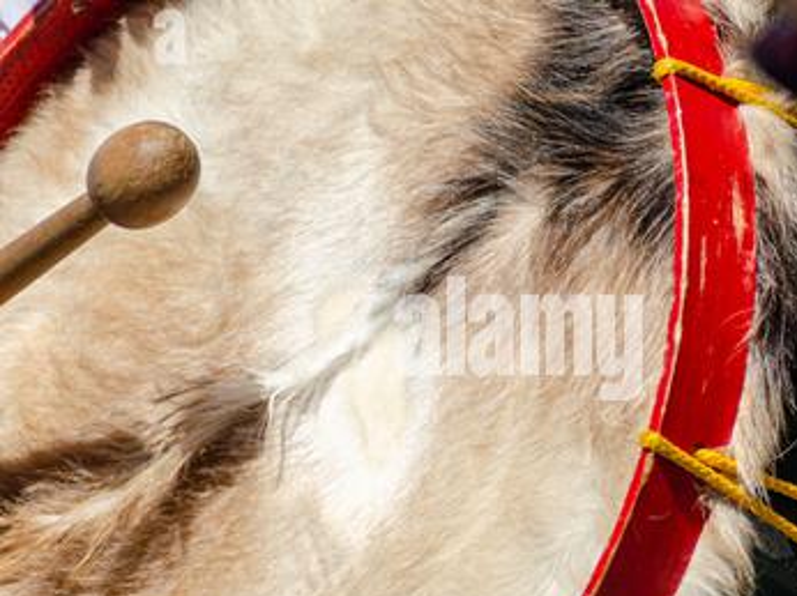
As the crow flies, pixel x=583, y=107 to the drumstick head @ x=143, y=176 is 17 cm.
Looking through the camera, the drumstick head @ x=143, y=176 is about 87 cm away.
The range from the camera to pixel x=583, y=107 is 92 cm.
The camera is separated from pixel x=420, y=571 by 88 cm.
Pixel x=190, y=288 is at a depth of 97 cm.
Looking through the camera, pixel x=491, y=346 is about 90 cm away.
